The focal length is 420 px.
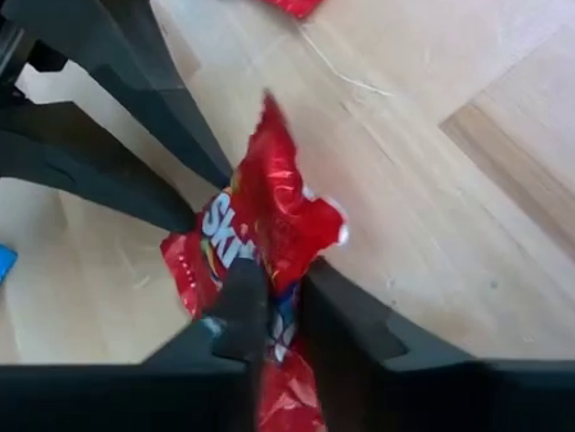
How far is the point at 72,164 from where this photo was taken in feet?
0.41

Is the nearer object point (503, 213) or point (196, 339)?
point (196, 339)

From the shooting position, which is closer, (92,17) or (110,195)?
(92,17)

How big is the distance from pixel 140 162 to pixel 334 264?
7.9cm

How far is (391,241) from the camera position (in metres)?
0.11

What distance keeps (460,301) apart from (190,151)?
85 mm

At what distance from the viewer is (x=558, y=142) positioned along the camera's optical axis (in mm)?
103

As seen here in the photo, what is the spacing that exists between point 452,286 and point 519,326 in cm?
1.6

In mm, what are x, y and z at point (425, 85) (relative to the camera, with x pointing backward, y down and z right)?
(-120, -37, 39)

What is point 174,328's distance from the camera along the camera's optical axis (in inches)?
5.32

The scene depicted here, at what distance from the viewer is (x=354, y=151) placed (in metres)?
0.12

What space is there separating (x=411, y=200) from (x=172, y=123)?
7.1 centimetres

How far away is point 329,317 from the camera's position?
81 mm

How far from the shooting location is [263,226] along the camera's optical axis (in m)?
0.11

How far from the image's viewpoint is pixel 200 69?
0.522 ft

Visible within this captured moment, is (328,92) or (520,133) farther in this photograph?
(328,92)

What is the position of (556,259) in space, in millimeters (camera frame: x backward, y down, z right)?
(-97, 10, 59)

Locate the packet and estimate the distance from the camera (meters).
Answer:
(260,224), 0.109 meters
